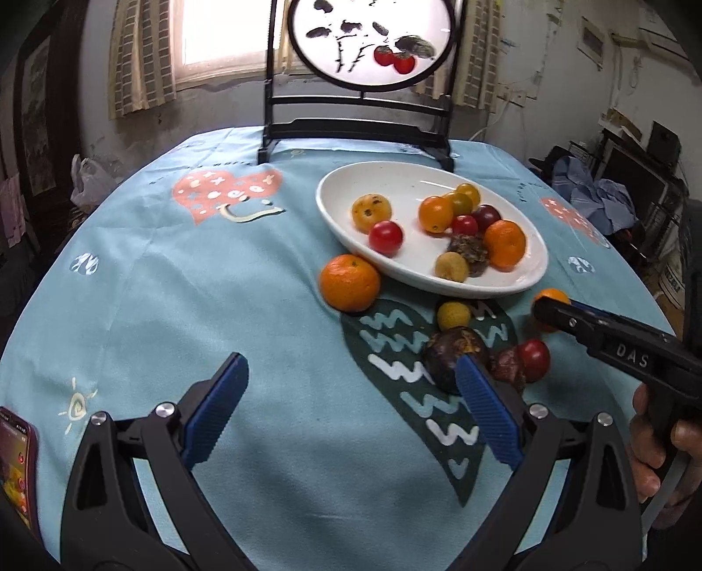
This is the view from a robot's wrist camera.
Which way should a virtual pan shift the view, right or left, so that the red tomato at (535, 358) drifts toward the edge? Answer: left
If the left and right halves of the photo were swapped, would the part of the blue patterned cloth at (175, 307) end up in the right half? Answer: yes
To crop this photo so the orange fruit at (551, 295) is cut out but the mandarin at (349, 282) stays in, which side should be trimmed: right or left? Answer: right
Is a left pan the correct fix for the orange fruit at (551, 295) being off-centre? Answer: no
